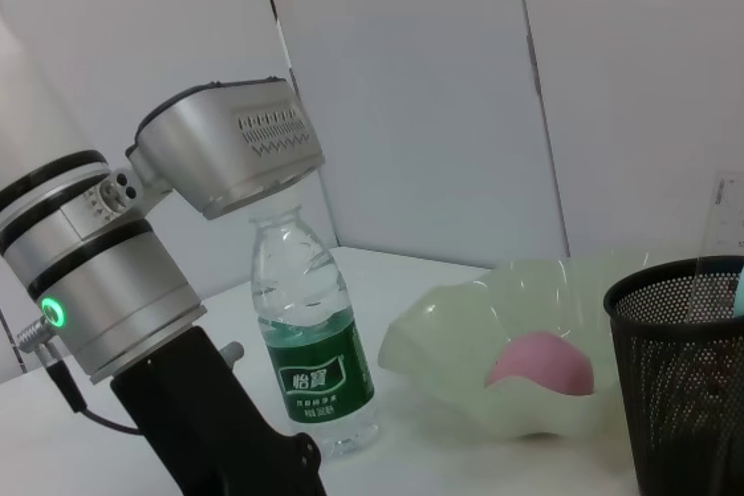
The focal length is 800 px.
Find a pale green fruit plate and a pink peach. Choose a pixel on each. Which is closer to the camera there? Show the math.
Pale green fruit plate: at (463, 360), depth ≈ 56.9 cm
Pink peach: at (540, 365), depth ≈ 46.4 cm
Depths: 46.4 < 56.9
Closer: pink peach
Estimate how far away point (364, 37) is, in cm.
81.5
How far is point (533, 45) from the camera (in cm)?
63.2
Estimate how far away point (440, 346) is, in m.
0.57
